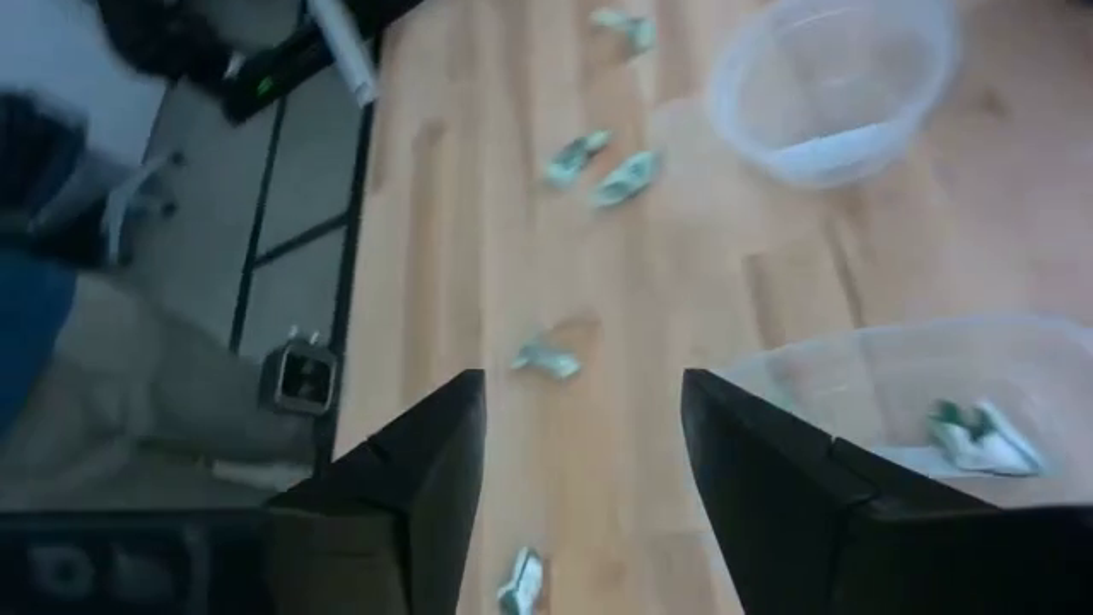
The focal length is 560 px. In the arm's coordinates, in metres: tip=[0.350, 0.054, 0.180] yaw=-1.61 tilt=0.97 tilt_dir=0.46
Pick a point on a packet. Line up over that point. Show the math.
Packet: pixel (974, 434)
Spot straight below the gripper: (804, 500)
Error right in the image ≈ 0.067 m
Error up in the image ≈ 0.017 m
Image right, in the arm's axes = (cos(yaw), sin(yaw)) = (cos(-1.61), sin(-1.61)) = (-0.039, -0.999)
Image up, in the arm's axes = (-sin(yaw), cos(yaw)) = (0.999, -0.039)
Move = error right × image right + error up × image up = 0.067 × (-0.039, -0.999) + 0.017 × (0.999, -0.039) = (0.014, -0.068) m
Goal = tip + move = (0.350, 0.054) + (0.014, -0.068) = (0.364, -0.014) m
Distance to move = √(0.014² + (-0.068)²) = 0.069 m
Lined up already (within 0.02 m)? 0.069 ≥ 0.02, so no
